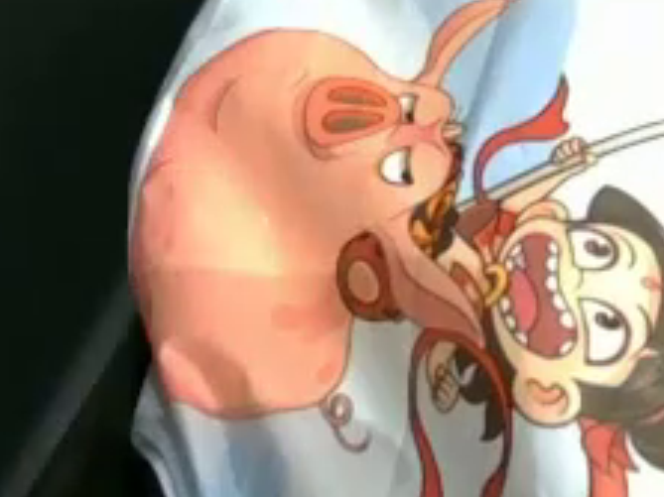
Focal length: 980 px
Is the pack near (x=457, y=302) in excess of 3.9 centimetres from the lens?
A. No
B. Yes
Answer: B
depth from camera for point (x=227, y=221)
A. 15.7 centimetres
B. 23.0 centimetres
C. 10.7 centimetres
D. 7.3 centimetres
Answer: C
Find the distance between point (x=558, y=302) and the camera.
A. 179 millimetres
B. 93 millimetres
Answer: B
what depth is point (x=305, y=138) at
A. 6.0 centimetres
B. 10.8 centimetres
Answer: B
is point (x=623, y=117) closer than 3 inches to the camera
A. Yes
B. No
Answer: B
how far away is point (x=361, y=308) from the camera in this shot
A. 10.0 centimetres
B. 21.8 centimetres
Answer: A
